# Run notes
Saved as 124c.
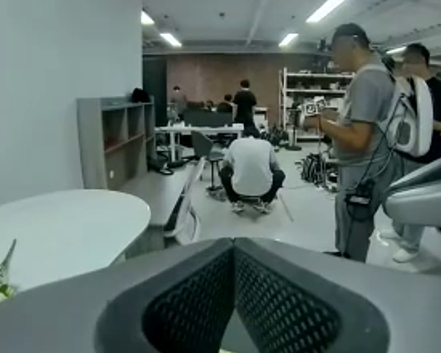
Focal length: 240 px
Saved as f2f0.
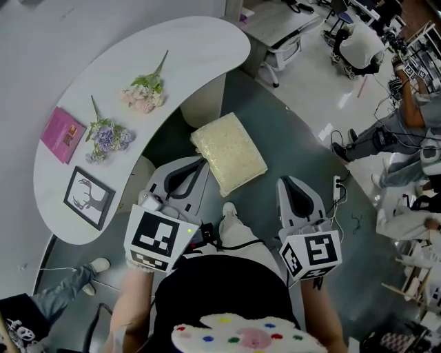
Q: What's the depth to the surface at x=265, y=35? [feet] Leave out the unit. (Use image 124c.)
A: 13.1
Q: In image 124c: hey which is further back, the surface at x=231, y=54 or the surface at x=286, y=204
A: surface at x=231, y=54
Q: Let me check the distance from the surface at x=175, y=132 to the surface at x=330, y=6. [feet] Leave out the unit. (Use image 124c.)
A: 9.7
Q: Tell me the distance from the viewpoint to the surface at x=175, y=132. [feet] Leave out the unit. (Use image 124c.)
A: 12.7
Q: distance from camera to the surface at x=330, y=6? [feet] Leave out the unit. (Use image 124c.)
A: 7.8
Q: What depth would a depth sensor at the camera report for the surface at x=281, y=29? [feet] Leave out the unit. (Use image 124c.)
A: 12.7
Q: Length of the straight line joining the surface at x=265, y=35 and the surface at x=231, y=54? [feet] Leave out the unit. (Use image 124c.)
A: 2.6
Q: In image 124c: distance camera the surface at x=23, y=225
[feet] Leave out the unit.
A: 1.7
